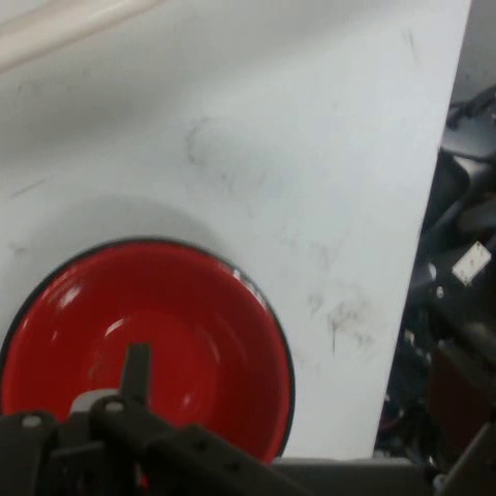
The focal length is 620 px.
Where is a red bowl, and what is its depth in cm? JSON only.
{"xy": [221, 376], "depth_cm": 38.0}
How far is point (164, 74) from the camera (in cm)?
41.6
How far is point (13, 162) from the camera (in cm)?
40.5
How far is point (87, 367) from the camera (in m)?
0.381
